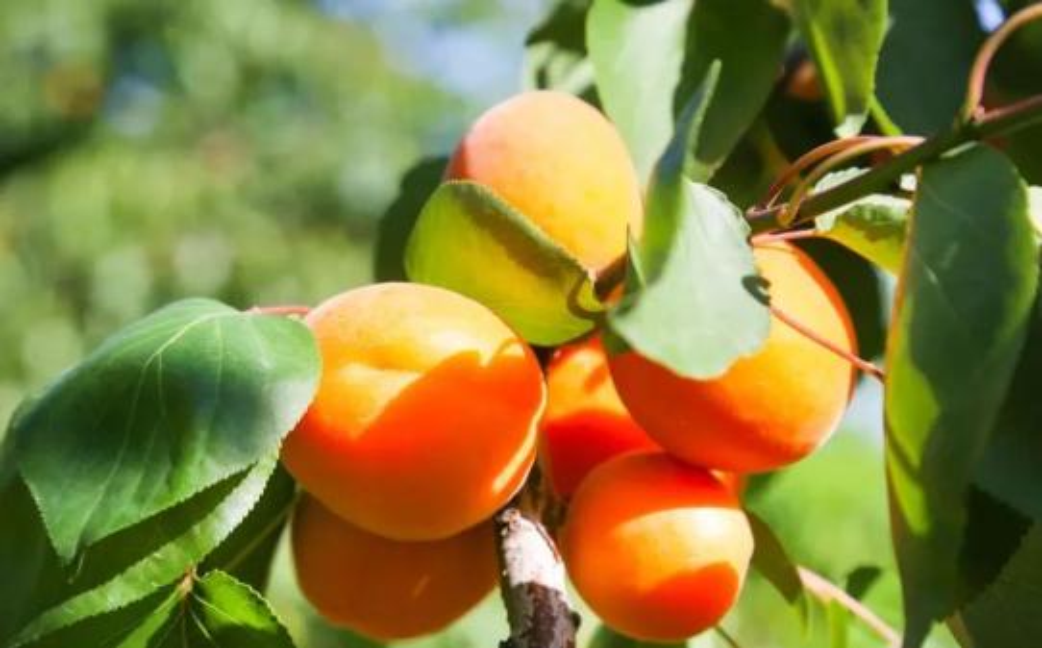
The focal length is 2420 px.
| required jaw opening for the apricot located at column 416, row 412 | 4.7 cm |
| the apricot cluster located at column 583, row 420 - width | 11.2 cm |
